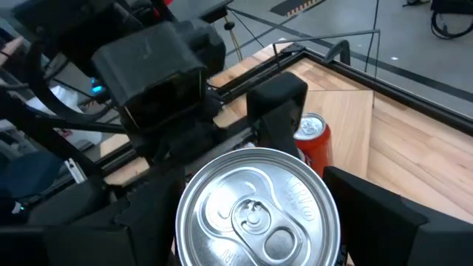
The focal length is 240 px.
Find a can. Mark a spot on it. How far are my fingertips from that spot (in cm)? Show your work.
Where the fingertips would meet: at (258, 175), depth ≈ 10.9 cm
Can: at (256, 219), depth ≈ 8.2 cm
Forward = object depth − fingertip depth = 8.2 − 10.9 = -2.7 cm
Right of the fingertips ≈ -0.3 cm
Down from the fingertips ≈ 1.0 cm
Straight-line distance = √(forward² + right² + down²) = √((-2.7)² + (-0.3)² + 1.0²) = 2.9 cm
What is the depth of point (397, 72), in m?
1.747
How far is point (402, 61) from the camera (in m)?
1.802
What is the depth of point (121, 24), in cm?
15.9
